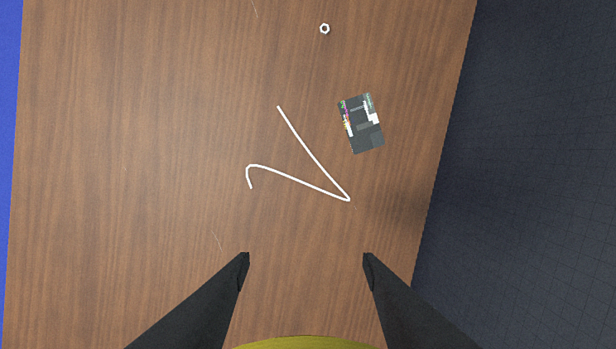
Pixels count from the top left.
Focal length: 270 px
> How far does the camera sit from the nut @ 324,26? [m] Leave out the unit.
0.399
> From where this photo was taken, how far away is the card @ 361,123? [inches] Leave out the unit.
16.5
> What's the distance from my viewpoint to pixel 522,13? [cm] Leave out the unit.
69.7
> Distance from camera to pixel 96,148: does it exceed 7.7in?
Yes
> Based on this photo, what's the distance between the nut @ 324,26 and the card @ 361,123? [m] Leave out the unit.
0.153
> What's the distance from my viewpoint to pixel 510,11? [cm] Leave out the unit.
74.3
